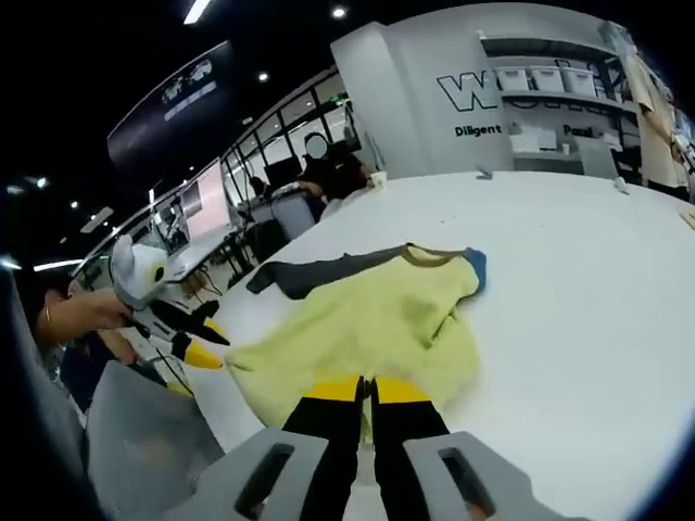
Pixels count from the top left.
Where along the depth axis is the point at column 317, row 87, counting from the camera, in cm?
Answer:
297.4 cm
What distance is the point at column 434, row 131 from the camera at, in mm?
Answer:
2218 mm
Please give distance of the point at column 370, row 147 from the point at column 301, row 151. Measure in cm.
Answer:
216.8 cm
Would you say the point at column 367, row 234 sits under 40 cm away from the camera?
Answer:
no
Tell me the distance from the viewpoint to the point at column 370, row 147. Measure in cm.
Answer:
238.7 cm
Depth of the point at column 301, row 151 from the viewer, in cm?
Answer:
391.1 cm
